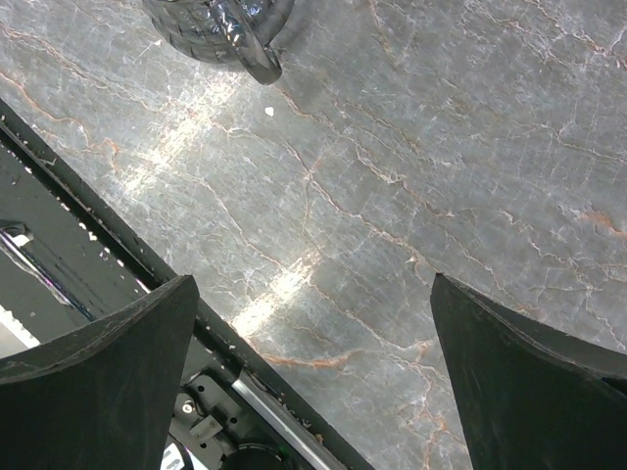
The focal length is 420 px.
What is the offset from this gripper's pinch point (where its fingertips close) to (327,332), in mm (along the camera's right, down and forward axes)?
(12, 63, 202)

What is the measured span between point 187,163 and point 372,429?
0.274 meters

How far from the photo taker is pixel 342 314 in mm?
346

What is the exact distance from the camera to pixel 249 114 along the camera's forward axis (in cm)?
32.1

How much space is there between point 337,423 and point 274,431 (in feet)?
0.184

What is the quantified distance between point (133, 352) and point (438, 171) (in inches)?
10.45

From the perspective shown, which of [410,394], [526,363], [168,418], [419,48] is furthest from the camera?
[410,394]

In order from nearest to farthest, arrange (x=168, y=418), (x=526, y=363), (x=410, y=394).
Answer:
(x=526, y=363)
(x=168, y=418)
(x=410, y=394)

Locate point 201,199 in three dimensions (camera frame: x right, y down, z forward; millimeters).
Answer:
(-90, -29, 339)

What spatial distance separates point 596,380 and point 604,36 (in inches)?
12.38

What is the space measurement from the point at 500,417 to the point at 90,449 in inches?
3.40

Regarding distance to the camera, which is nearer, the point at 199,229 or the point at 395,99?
the point at 395,99

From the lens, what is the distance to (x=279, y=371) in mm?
363

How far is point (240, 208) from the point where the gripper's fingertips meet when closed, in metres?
0.200

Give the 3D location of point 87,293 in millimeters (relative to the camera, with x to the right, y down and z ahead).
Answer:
(-195, 50, 365)

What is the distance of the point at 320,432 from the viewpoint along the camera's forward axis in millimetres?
375

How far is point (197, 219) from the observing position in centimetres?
34.3

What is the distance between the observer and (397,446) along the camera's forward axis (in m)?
0.366

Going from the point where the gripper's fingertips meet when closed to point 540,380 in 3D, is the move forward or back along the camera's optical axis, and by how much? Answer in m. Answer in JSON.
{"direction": "back", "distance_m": 0.072}

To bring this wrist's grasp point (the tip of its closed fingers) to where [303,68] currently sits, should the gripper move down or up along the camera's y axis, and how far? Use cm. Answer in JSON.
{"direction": "up", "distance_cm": 14.1}

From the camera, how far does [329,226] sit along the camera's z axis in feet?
1.090

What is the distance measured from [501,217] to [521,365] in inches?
10.08

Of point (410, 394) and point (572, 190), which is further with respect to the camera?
point (410, 394)

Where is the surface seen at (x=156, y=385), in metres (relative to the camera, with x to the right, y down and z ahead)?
(-0.042, 0.040, 0.113)

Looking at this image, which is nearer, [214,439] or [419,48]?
[419,48]

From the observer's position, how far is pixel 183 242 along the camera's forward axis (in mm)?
349

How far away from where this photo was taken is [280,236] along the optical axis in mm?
338
